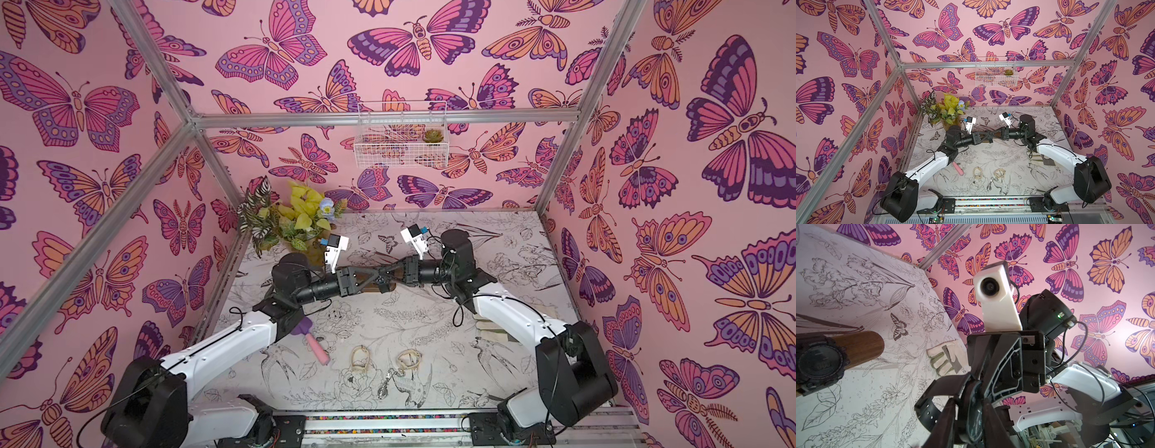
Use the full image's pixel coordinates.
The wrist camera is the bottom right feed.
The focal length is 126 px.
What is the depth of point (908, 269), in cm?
59.6
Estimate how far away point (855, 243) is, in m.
0.399
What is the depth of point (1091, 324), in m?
0.560
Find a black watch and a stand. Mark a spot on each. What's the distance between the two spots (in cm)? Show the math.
Black watch: pixel (973, 410), depth ~ 8.6 cm
Stand: pixel (859, 348), depth ~ 20.5 cm
Gap across the image ~ 18.3 cm
Depth gap = 20.5 - 8.6 = 11.9 cm
Distance = sqrt(gap across the image**2 + depth gap**2) = sqrt(18.3**2 + 11.9**2) = 21.8 cm
